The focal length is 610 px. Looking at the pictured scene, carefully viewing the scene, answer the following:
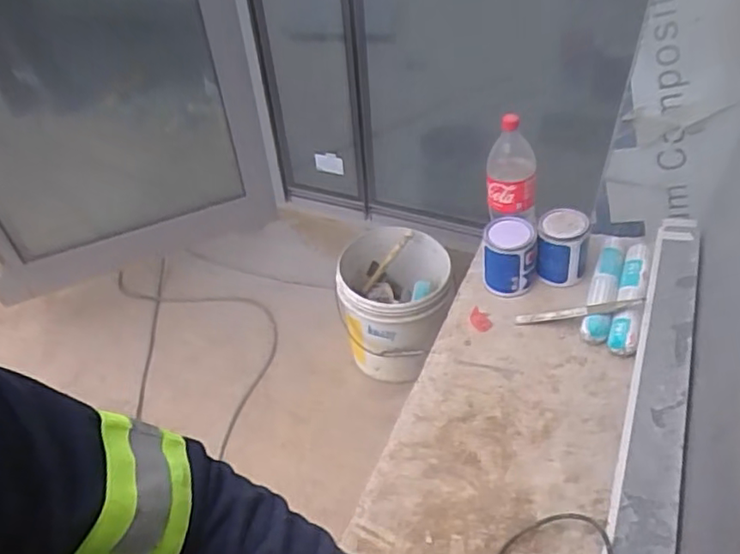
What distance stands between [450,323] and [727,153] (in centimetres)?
69.7

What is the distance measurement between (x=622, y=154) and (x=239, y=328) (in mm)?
1301

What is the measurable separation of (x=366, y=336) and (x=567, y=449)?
76.4cm

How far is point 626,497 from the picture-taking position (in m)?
0.832

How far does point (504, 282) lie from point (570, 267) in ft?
0.431

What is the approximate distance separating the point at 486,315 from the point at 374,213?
0.819 metres

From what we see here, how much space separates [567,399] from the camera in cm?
102.2

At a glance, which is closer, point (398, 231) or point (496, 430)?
point (496, 430)

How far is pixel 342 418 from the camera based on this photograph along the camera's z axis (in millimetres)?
1765

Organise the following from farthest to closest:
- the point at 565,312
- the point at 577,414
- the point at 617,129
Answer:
the point at 617,129, the point at 565,312, the point at 577,414

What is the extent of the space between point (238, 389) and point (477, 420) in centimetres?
114.6

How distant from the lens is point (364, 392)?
69.99 inches

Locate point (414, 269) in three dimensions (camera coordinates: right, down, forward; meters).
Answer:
(0.127, -0.018, 1.732)

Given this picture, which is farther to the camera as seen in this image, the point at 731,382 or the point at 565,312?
the point at 565,312

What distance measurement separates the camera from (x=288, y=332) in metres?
1.990

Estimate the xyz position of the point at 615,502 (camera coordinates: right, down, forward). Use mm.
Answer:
(343, 317, 832)

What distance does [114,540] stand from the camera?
0.956 feet

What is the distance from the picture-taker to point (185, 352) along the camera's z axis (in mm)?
2081

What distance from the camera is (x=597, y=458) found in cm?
92.7

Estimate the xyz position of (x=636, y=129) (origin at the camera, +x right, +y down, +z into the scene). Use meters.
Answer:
(0.601, -0.331, 1.367)

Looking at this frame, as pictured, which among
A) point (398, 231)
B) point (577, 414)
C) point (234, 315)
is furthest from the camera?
point (234, 315)

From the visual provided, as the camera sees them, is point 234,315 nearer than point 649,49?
No

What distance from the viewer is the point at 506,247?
1170mm
